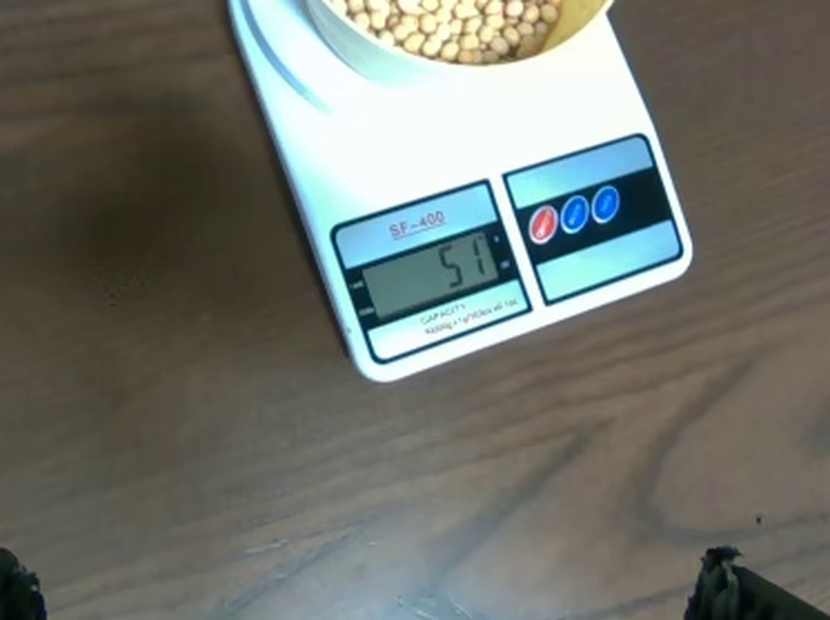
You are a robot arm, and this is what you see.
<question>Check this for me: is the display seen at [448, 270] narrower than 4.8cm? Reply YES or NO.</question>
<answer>YES</answer>
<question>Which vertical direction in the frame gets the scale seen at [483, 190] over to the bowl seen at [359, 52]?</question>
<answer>up</answer>
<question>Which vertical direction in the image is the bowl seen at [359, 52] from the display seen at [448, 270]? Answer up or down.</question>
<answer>up</answer>
